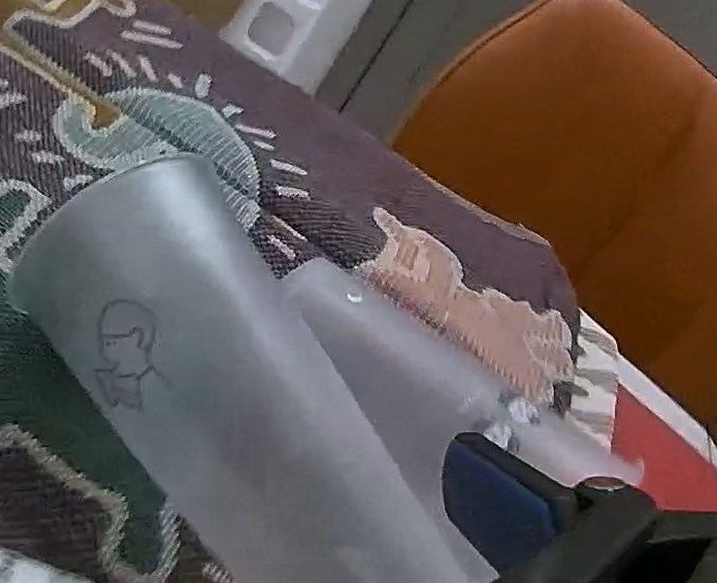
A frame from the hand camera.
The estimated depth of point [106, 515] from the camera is 23.2 cm.
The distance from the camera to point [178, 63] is 44.3 cm.
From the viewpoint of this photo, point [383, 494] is 22.7 cm away.
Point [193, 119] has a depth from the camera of 39.3 cm.
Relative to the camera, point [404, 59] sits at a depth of 164.8 cm.
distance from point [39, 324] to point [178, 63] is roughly 24.9 cm
